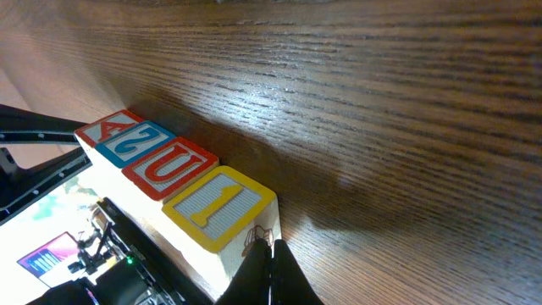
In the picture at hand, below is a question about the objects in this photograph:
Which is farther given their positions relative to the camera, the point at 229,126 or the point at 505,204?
the point at 229,126

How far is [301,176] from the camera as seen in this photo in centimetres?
8.2

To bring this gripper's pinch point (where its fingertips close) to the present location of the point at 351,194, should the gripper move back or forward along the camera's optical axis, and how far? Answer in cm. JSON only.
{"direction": "back", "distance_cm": 2.4}

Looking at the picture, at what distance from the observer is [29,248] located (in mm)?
2028

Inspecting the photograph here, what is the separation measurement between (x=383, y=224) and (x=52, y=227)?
9.015 feet

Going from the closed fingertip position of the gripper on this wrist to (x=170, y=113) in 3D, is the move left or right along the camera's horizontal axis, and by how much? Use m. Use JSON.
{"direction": "left", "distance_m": 0.044}

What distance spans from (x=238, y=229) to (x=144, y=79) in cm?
8.4

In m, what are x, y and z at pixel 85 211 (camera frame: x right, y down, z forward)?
(-1.510, 0.495, 2.253)

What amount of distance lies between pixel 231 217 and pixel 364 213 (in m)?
0.040

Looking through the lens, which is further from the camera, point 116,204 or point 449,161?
point 116,204

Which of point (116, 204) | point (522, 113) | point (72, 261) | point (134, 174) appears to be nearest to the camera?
point (522, 113)

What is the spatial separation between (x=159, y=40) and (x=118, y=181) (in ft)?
0.207

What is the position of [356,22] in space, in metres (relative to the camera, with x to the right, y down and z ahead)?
(0.016, -0.023, 0.049)

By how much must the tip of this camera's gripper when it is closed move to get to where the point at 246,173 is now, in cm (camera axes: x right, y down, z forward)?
(-0.8, -2.7, 0.8)

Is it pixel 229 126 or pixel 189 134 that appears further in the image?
pixel 189 134

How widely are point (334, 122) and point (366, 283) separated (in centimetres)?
5.6

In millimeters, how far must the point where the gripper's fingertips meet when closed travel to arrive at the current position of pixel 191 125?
59

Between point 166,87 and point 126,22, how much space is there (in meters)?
0.029

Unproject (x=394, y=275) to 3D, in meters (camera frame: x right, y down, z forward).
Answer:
(0.035, 0.035, 0.076)

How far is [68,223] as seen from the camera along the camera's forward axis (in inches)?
85.70

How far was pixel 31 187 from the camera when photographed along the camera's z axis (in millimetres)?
152

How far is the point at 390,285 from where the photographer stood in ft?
0.259

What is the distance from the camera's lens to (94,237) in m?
1.892

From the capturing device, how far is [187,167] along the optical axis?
0.348 ft

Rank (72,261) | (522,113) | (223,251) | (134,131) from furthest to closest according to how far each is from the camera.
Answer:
(72,261) > (134,131) > (223,251) > (522,113)

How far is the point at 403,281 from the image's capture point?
75 mm

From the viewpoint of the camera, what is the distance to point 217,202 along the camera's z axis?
9.2cm
